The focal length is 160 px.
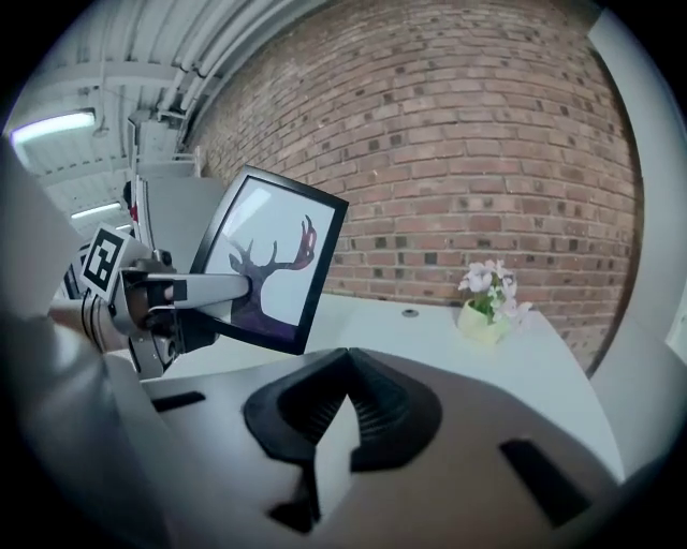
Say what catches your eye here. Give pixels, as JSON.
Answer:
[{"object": "brick wall", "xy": [483, 138]}]

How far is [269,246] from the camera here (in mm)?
165

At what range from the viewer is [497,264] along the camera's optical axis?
0.34m

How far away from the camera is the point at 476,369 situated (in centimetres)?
26.3

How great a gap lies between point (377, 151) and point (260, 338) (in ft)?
2.06

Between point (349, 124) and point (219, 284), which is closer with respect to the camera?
point (219, 284)

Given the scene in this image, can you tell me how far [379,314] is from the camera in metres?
0.55

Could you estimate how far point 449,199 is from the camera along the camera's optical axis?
1.453 ft

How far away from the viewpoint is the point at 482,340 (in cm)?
32.3

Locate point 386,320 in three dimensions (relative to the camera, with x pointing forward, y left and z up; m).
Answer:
(0.507, -0.120, -0.165)

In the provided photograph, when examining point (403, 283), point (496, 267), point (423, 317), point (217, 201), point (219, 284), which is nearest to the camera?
point (219, 284)

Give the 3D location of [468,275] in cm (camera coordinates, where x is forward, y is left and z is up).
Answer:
(39.5, -33.3, -1.5)

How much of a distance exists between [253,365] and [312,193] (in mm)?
428

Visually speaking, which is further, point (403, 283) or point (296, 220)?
point (403, 283)

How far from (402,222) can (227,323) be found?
548mm

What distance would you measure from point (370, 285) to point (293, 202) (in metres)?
0.53

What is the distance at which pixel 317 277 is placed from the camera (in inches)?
7.05

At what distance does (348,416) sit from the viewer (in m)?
0.22
